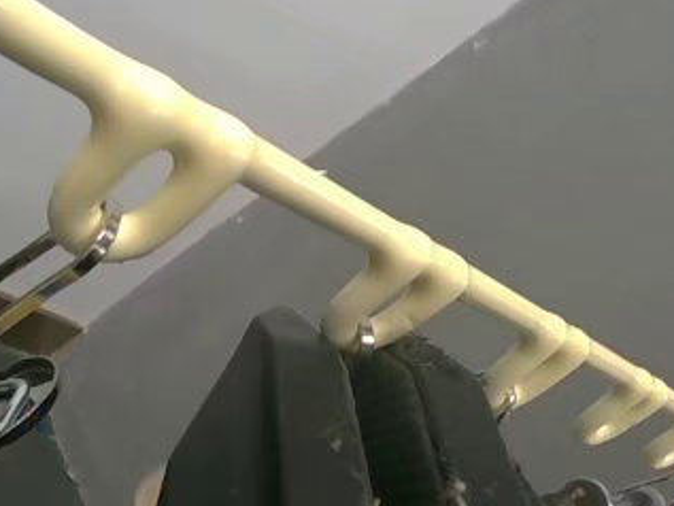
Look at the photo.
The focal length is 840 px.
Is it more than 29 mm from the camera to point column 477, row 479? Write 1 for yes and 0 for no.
1
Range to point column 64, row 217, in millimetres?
Roughly 87 mm.
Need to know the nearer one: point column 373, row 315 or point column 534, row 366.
It's point column 373, row 315.
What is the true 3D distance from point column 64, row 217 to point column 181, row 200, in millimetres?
13 mm
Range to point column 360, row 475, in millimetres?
68 mm.
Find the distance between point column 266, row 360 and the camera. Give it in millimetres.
Roughly 77 mm from the viewpoint.
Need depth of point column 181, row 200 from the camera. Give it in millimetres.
Maybe 87 mm.
